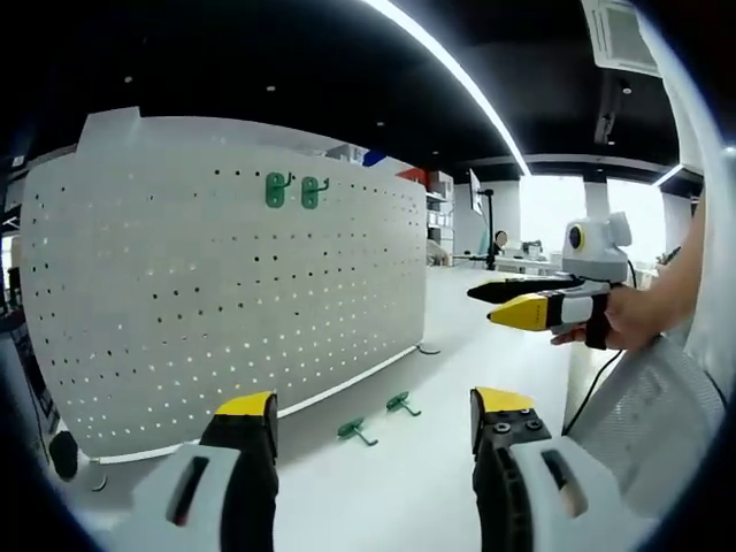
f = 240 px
Looking through the camera, the surface at (542, 373) is about 0.38 m away.
Compared with the surface at (488, 113), the surface at (534, 258) is farther from the lens by 1.00 m.
As the crow flies, the surface at (422, 358) to the surface at (534, 258) is 3.62 m.
The range from the camera to the surface at (520, 167) is 4.14 m.
Taking the surface at (228, 320) as the reference, the surface at (422, 358) is farther away by 0.26 m.
From the lens, the surface at (543, 150) is about 3.31 m away.
Between the surface at (520, 167) and the surface at (228, 320), the distance is 5.74 m.
